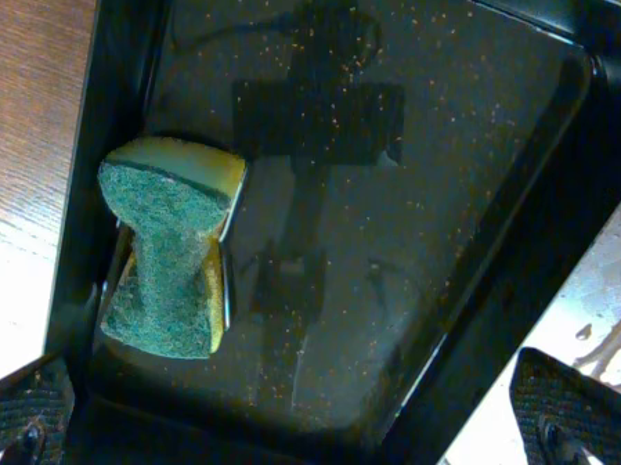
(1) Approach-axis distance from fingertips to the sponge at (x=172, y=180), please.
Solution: 3.4 in
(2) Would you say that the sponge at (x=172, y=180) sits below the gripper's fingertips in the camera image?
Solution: Nope
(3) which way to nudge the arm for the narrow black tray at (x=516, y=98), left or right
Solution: Right
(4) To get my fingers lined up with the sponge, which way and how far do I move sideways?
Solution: Left by 1.8 in
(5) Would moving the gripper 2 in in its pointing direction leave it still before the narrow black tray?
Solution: Yep
